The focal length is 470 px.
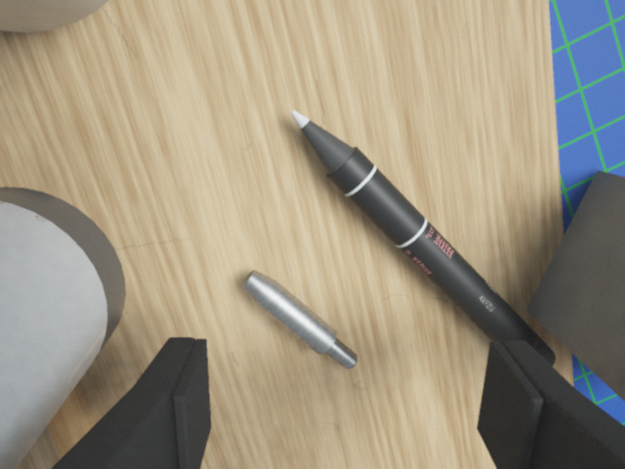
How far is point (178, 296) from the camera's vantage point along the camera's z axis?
0.461ft

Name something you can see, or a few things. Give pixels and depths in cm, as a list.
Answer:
- marker (418,238): 12.7 cm
- plug (297,318): 13.5 cm

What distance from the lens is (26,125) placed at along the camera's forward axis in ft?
0.409

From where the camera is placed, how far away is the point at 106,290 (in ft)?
0.410

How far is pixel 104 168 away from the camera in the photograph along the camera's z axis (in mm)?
129

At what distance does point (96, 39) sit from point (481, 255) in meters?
0.121

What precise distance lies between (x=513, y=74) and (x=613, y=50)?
0.028 meters

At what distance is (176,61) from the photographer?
0.399ft

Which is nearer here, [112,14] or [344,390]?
[112,14]

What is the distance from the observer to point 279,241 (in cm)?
13.7

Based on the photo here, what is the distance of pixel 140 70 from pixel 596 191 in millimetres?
128

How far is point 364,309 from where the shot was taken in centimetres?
14.5

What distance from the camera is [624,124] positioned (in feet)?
0.435

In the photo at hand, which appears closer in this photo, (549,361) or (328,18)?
(328,18)

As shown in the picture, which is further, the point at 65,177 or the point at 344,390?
the point at 344,390

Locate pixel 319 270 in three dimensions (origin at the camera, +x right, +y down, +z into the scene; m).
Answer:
(0.002, 0.011, 0.140)

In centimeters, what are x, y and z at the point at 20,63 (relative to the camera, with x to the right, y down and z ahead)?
(-7.4, -4.3, 12.0)

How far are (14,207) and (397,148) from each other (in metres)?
0.098
